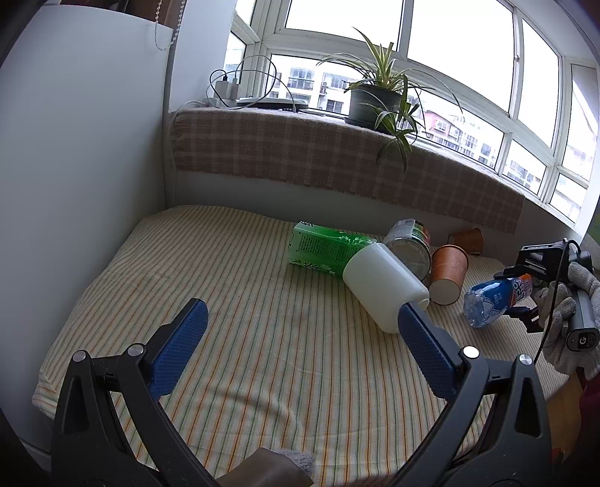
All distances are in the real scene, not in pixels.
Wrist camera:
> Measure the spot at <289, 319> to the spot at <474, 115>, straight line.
1528mm.
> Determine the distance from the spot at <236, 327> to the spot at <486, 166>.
1663mm.
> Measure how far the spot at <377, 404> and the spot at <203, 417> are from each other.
158mm.
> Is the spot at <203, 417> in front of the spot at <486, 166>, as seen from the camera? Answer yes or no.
Yes.
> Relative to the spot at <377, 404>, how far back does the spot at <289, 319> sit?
81mm.
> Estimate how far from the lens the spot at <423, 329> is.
78mm.
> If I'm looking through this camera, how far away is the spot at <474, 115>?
955mm.
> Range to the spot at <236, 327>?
225mm.
